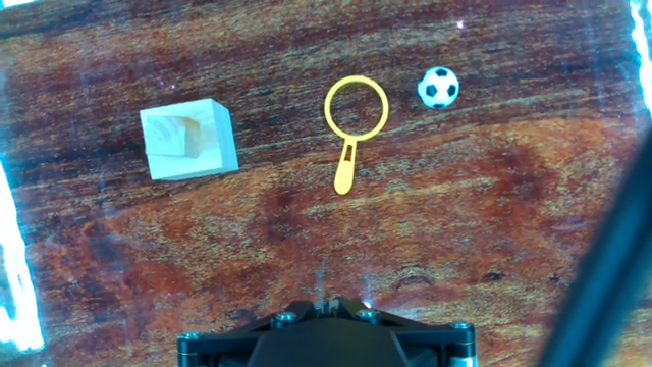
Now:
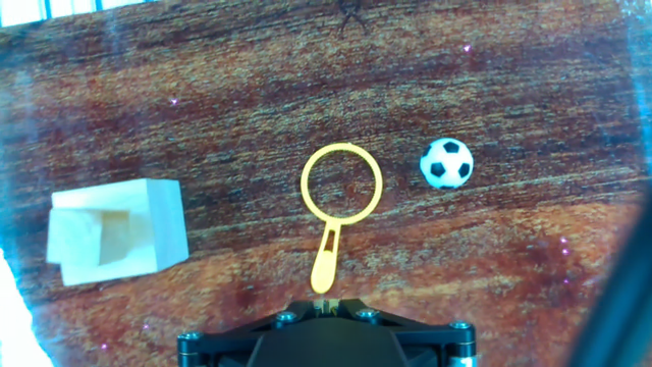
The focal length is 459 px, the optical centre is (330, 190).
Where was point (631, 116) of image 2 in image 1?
[582, 49]
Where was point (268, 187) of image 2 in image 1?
[298, 113]
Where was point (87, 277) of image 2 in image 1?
[169, 173]
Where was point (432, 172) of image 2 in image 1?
[427, 93]
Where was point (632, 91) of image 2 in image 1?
[583, 29]
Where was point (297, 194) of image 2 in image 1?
[322, 118]
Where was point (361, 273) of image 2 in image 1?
[373, 179]
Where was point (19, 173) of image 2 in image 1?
[102, 107]
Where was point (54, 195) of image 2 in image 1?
[142, 112]
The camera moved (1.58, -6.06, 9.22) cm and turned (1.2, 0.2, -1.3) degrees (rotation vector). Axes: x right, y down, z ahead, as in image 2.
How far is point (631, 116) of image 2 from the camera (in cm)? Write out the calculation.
In image 1: (582, 49)
Lens distortion: small
Corrected for the turn = (582, 49) rotated by (-1.2, -0.2, 1.3) degrees = (581, 65)
Disparity in y = 65 − 116 = -51 px
Pixels from centre = 65 − 190 = -125 px
Depth = (focal length × move down − pixels from centre × move ahead) / disparity = (459 × (-6.06) − (-125) × 9.22) / (-51) = (-2781.54 − (-1152.5)) / (-51) = -1629.04 / (-51) = 31.9 cm
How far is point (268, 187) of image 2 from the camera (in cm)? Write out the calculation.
In image 1: (298, 113)
Lens distortion: small
Corrected for the turn = (298, 113) rotated by (-1.2, -0.2, 1.3) degrees = (298, 122)
Disparity in y = 122 − 187 = -65 px
Pixels from centre = 122 − 190 = -68 px
Depth = (focal length × move down − pixels from centre × move ahead) / disparity = (459 × (-6.06) − (-68) × 9.22) / (-65) = (-2781.54 − (-626.96)) / (-65) = -2154.58 / (-65) = 33.1 cm
